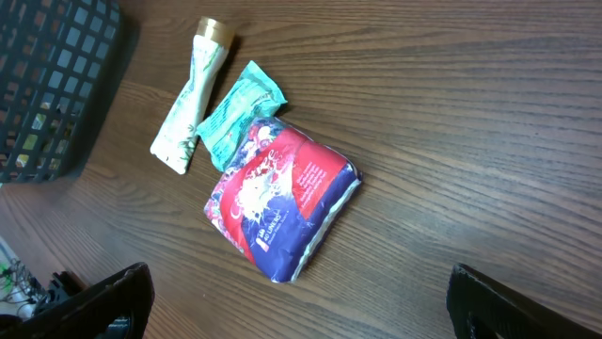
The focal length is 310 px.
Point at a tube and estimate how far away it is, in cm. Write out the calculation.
Pixel: (174, 144)
Opposite edges: (166, 163), (221, 24)
Apparent size = sqrt((221 - 166)^2 + (163 - 24)^2) = 149 px
Real size ≈ 20.9 cm
Depth = focal length * real size / apparent size = 310 * 20.9 / 149 = 43.5 cm
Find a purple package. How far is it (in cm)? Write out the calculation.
Pixel: (289, 182)
Opposite edges: (240, 251), (314, 141)
Apparent size = sqrt((314 - 240)^2 + (251 - 141)^2) = 133 px
Real size ≈ 13.1 cm
Depth = focal length * real size / apparent size = 310 * 13.1 / 133 = 30.5 cm
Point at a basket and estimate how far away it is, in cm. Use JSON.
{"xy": [59, 33], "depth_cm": 45.3}
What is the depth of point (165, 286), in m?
0.42
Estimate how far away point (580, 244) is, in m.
0.22
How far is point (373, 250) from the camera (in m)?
0.29
